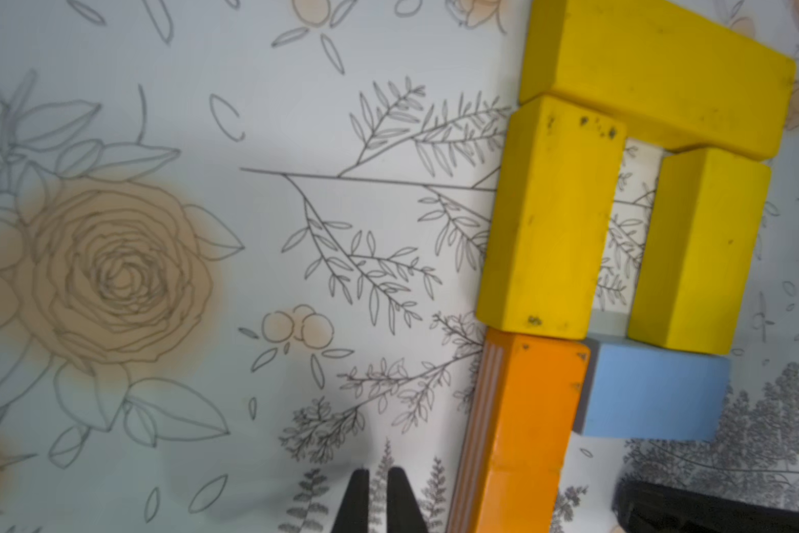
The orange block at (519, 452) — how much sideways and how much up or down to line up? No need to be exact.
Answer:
4 cm to the right and 0 cm up, then it's aligned.
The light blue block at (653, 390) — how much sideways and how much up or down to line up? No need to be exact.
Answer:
9 cm to the right and 1 cm up, then it's aligned.
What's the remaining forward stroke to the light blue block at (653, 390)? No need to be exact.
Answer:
Around 2 cm to go.
